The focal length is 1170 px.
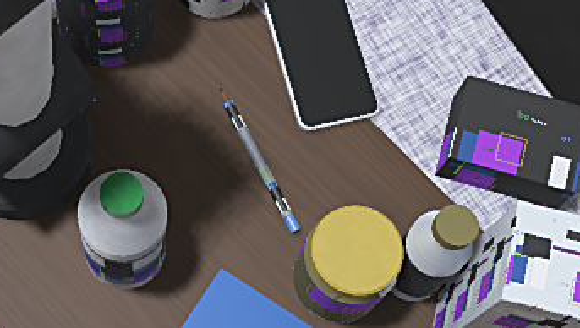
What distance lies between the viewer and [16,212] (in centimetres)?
90.8

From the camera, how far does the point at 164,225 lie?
835 mm

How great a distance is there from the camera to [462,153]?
947mm

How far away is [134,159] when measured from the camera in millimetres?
962

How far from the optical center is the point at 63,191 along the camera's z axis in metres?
0.912

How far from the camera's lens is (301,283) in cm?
90.4
